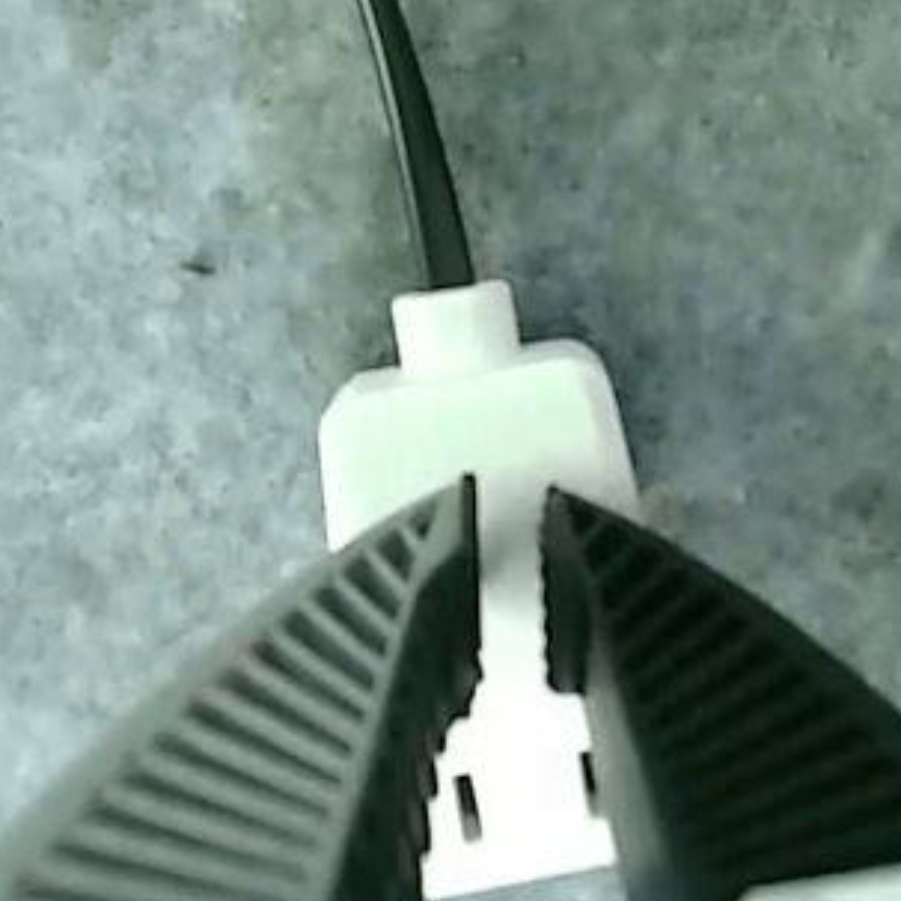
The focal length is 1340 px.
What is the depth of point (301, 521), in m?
0.133
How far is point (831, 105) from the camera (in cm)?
12.2
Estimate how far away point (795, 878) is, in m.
0.077
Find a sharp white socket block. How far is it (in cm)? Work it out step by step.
Position in the image: (477, 453)
Opposite edges: (438, 293), (555, 876)
Size in the image = √((555 - 438)² + (876 - 293)²) = 595 px
Actual size ≈ 5.4 cm
Depth = focal length × actual size / size in the image = 1340 × 5.4 / 595 = 12.2 cm
